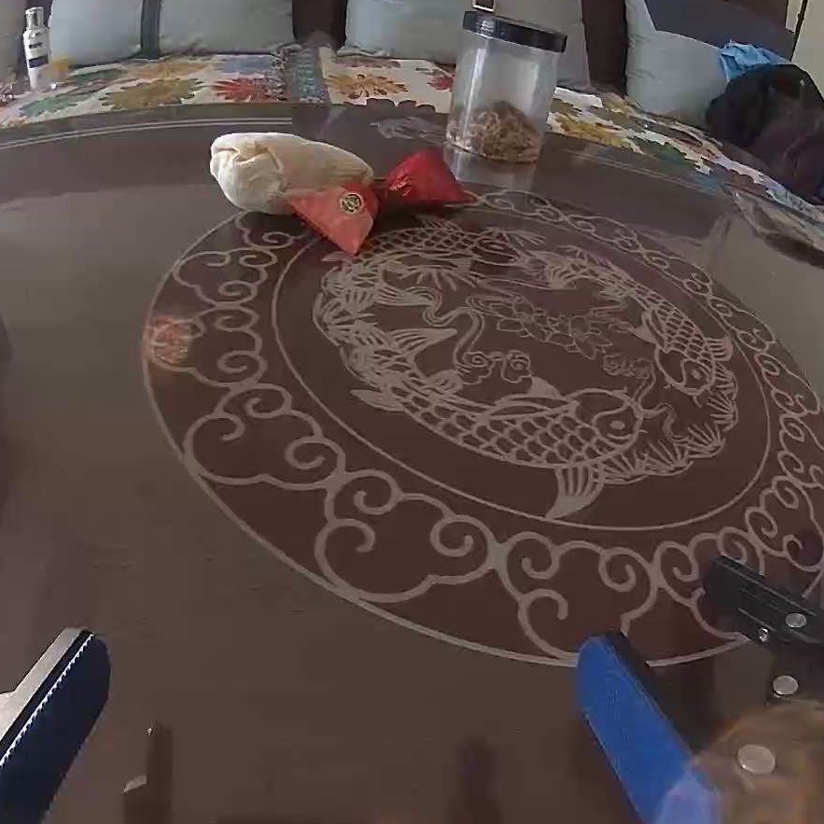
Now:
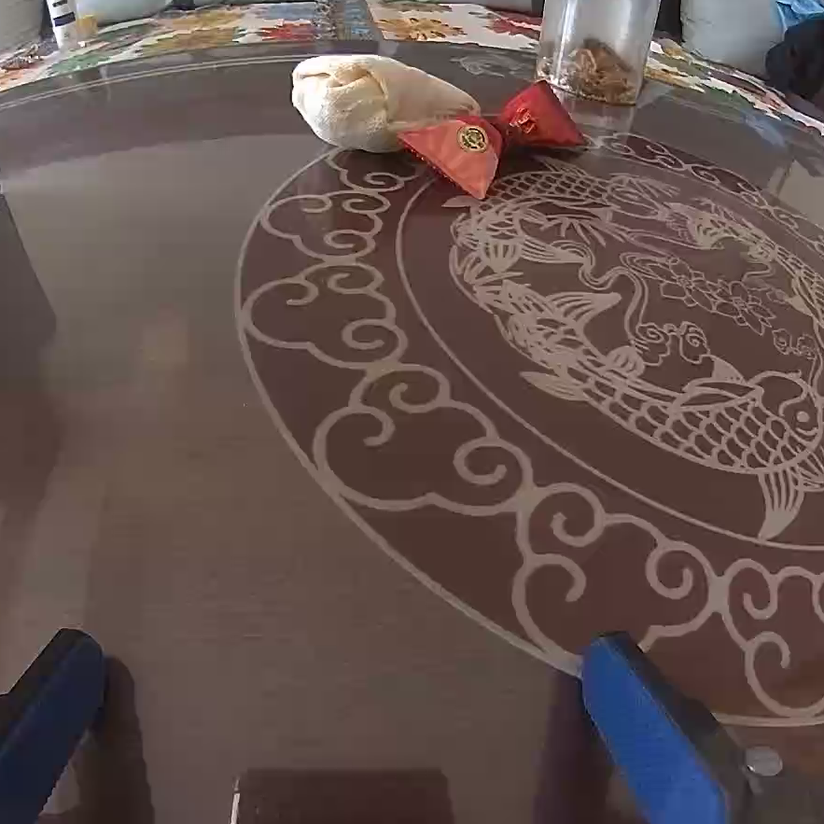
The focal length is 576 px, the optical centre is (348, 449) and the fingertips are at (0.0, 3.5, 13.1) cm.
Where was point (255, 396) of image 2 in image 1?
[147, 403]
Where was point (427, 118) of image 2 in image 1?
[320, 185]
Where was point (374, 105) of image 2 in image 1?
[270, 177]
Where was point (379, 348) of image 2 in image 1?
[244, 372]
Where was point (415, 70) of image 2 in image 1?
[313, 143]
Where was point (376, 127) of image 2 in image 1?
[272, 195]
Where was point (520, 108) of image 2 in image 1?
[401, 174]
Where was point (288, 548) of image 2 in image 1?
[155, 508]
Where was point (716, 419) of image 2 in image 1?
[522, 426]
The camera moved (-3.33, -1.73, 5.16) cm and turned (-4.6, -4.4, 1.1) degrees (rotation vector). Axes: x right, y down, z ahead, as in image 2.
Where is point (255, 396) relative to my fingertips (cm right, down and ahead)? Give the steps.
In image 1: (147, 403)
Lens distortion: too large to triangulate
Depth by eye: about 15.6 cm
Right of the camera = (x - centre x) * depth / focal length = (255 - 348) * 15.6 / 576 = -2.5 cm
Down from the camera = (y - centre y) * depth / focal length = (396 - 449) * 15.6 / 576 = -1.4 cm
From the fingertips = (right, down, depth) - fingertips = (-2.5, -1.4, 15.6) - (0.0, 3.5, 13.1) = (-2.5, -4.9, 2.5) cm
Between the fingers? no
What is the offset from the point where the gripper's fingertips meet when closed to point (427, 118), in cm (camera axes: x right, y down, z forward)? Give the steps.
In image 1: (320, 185)
Lens distortion: too large to triangulate
Depth by eye: about 22.4 cm
Right of the camera: about 3.5 cm
Down from the camera: about -14.7 cm
From the fingertips = (right, down, depth) - fingertips = (3.5, -14.7, 22.4) - (0.0, 3.5, 13.1) = (3.5, -18.2, 9.3) cm
Between the fingers? no
